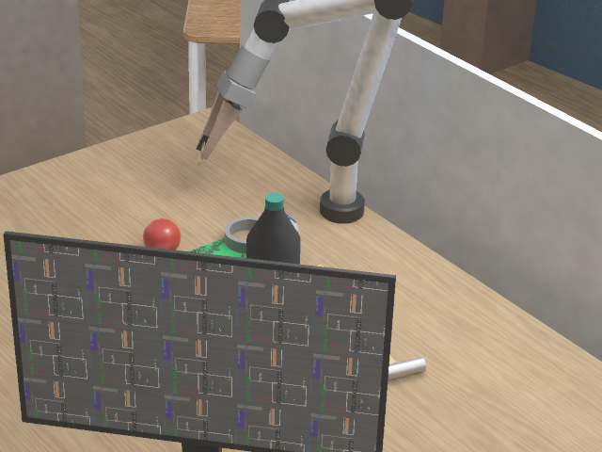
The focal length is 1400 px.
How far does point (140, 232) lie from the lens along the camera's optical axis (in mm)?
2722

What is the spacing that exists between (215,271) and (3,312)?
75.4 centimetres

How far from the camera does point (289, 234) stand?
7.385 ft

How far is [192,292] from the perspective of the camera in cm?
188.8

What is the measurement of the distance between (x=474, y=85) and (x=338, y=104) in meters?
0.431

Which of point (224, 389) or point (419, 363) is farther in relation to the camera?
point (419, 363)

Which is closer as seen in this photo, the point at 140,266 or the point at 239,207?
the point at 140,266

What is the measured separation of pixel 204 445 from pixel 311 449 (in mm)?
161

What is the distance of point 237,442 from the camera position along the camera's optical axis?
201.6 cm

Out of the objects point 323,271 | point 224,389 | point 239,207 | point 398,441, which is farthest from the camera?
point 239,207

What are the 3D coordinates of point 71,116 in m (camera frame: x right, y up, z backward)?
(-0.714, 0.340, -4.358)

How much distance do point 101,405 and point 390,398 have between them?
0.526m

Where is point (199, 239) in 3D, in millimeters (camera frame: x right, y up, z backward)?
(-195, -26, -2705)

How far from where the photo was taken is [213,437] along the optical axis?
2.018 meters

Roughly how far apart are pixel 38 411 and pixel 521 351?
85.9cm

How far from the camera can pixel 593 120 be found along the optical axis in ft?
15.647

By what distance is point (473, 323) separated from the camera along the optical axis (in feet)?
8.198

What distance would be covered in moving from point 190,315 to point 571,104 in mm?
3190

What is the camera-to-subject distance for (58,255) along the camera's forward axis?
1.892 m

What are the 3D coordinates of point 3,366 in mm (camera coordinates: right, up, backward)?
(-500, -236, -2356)

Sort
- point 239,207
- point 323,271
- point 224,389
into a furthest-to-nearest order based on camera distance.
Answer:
point 239,207, point 224,389, point 323,271

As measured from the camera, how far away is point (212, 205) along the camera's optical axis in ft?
9.227
